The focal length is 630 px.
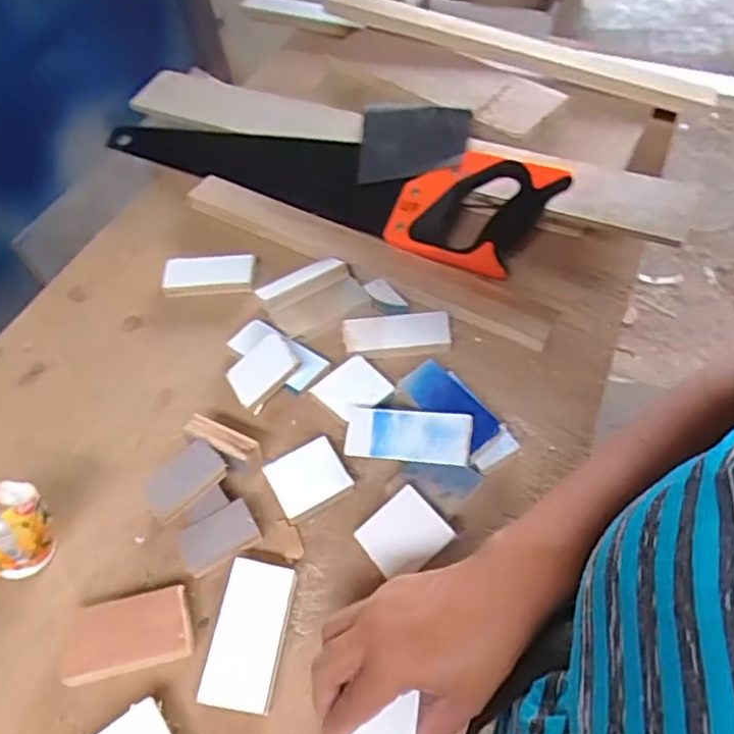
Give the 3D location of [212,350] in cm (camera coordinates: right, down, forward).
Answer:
(-14.1, -1.5, 57.3)

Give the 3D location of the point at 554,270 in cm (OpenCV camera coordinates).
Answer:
(18.3, -9.4, 62.2)

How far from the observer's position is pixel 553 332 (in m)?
0.558

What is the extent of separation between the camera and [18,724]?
0.394 m

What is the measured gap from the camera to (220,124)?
28.13 inches

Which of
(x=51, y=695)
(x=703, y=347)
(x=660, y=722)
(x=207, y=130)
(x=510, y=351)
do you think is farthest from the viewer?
(x=703, y=347)

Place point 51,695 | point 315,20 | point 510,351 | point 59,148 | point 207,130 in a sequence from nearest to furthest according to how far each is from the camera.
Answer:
1. point 51,695
2. point 510,351
3. point 207,130
4. point 315,20
5. point 59,148

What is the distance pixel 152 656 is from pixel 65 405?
0.773 feet

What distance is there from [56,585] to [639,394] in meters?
1.269

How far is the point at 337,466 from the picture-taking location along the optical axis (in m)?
0.484

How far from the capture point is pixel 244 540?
45.4 cm

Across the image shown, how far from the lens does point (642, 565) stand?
10.17 inches

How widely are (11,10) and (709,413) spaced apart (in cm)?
106.0

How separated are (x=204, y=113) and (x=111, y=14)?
482mm

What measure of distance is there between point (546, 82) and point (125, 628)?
27.57 inches

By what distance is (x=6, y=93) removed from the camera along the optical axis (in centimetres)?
94.4

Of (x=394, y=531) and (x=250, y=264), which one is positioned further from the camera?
(x=250, y=264)

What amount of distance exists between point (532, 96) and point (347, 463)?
477mm

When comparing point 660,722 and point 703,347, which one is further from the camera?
point 703,347

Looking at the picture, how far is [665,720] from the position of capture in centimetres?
21.9

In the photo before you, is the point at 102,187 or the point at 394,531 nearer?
the point at 394,531

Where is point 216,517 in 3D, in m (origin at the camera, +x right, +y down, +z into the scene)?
(-0.110, 0.110, 0.457)

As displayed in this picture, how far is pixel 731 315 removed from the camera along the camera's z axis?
1.650 metres
